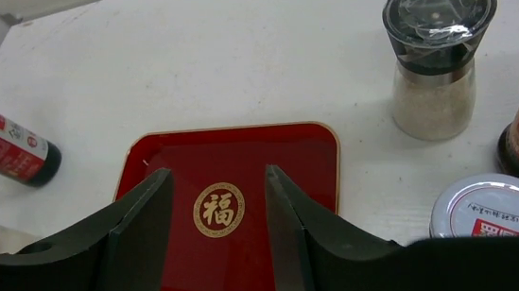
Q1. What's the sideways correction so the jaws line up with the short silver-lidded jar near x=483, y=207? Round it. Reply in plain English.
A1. Measured left/right from the fingertips, the short silver-lidded jar near x=483, y=207 sits 0.14 m to the right.

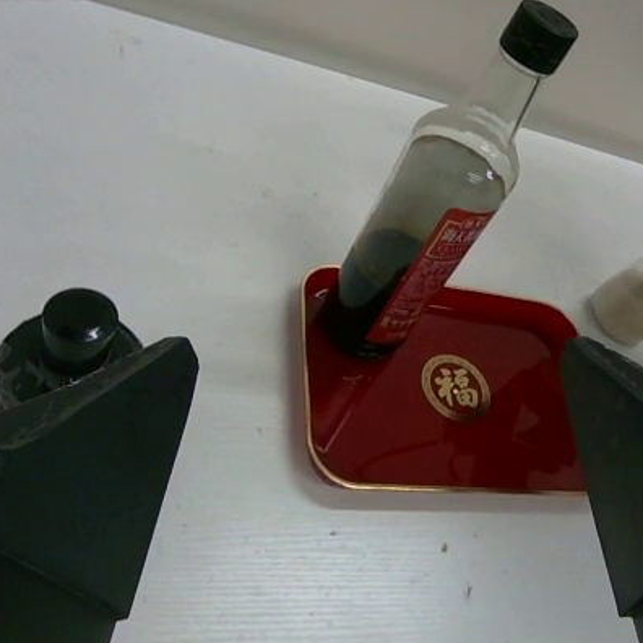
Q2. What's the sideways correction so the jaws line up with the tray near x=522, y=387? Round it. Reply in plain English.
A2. Measured left/right from the fingertips, the tray near x=522, y=387 sits 0.10 m to the right.

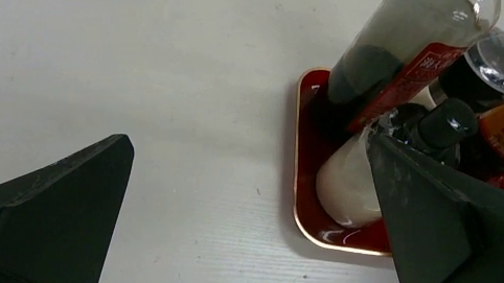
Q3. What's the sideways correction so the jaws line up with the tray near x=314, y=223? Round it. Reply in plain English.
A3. Measured left/right from the fingertips, the tray near x=314, y=223 sits 0.05 m to the right.

